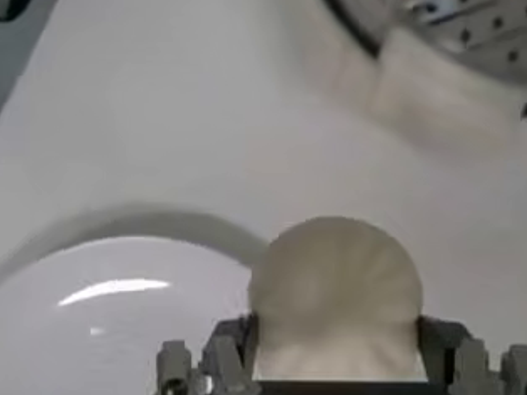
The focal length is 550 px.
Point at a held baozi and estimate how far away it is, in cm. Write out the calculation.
Position in the image: (334, 296)
Edge pixels: (249, 299), (422, 299)
Span in pixels = 422 - 249 = 173 px
Physical span ≈ 7.4 cm
Depth = focal length × physical span / span in pixels = 550 × 7.4 / 173 = 23.5 cm
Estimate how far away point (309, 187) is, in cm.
48.2
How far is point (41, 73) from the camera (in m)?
0.447
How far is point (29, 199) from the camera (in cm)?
44.1
